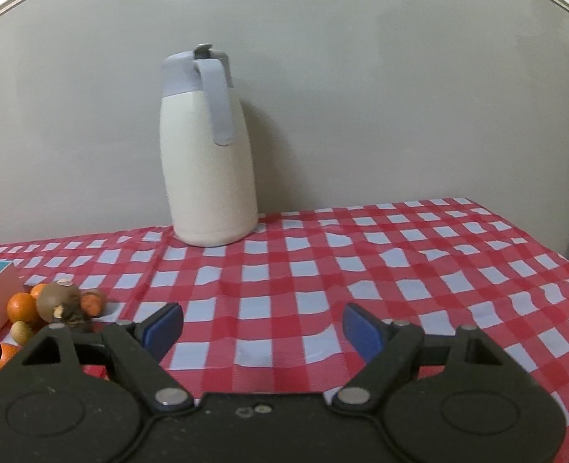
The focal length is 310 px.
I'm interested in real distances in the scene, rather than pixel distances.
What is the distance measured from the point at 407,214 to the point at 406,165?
0.108 m

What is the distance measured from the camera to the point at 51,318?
0.801 feet

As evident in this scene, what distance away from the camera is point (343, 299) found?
28.7 centimetres

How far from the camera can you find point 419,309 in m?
0.266

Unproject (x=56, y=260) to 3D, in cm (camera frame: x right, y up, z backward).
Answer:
(-36.8, -4.6, -40.0)

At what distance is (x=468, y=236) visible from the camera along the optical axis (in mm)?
389

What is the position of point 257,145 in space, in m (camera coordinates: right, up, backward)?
(-0.044, 0.142, -0.496)

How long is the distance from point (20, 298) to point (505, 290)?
1.723 feet

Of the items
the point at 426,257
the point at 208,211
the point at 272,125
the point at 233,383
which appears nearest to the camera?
the point at 233,383

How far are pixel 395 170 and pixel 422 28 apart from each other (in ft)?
0.915

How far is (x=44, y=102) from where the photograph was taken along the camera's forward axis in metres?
0.421

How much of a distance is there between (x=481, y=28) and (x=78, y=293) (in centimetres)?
80.0

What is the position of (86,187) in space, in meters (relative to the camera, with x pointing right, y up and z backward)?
(-0.376, 0.085, -0.498)

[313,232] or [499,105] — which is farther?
[499,105]

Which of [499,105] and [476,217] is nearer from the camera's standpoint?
[476,217]

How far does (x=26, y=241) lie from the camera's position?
47.6cm

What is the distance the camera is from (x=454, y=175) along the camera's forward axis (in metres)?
0.538

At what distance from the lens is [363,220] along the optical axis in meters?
0.466

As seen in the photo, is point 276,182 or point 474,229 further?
point 276,182

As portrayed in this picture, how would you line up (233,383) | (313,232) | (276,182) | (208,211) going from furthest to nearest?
1. (276,182)
2. (313,232)
3. (208,211)
4. (233,383)

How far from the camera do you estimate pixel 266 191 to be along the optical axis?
20.78 inches

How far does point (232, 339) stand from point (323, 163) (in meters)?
0.355

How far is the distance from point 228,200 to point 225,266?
0.299ft
